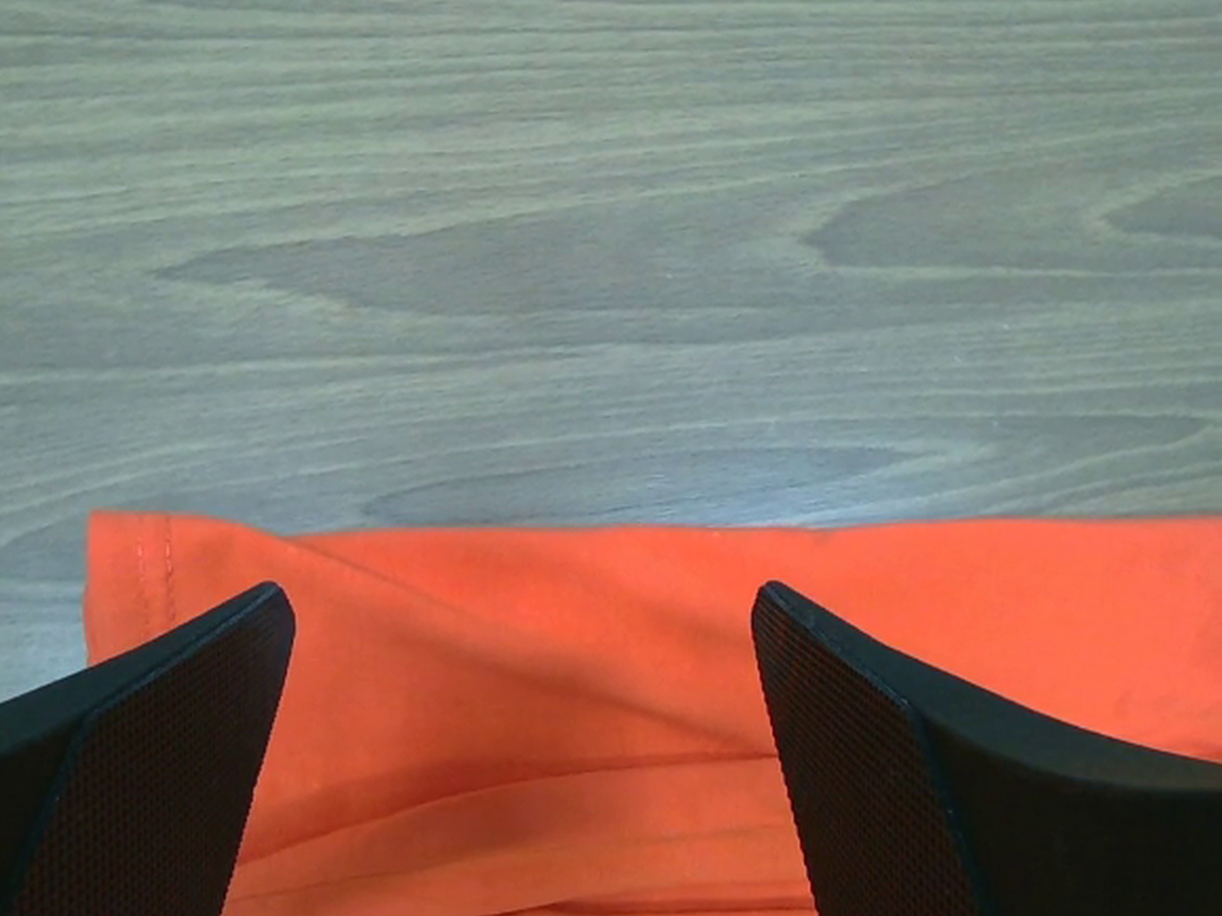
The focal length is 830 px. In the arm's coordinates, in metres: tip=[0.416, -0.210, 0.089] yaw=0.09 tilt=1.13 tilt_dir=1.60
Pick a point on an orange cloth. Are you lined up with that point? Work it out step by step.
Orange cloth: at (520, 794)
Spot straight below the gripper: (493, 636)
Error right in the picture ≈ 0.007 m
Error up in the picture ≈ -0.039 m
Picture right, in the arm's axes = (cos(yaw), sin(yaw)) = (cos(0.09), sin(0.09)) = (0.996, 0.090)
Picture up, in the arm's axes = (-sin(yaw), cos(yaw)) = (-0.090, 0.996)
Move = error right × picture right + error up × picture up = 0.007 × (0.996, 0.090) + (-0.039) × (-0.090, 0.996) = (0.010, -0.038) m
New position = tip + move = (0.416, -0.210) + (0.010, -0.038) = (0.426, -0.248) m
Length of the move = √(0.010² + (-0.038)²) = 0.039 m
Lined up (within 0.02 m)? 0.039 ≥ 0.02, so no
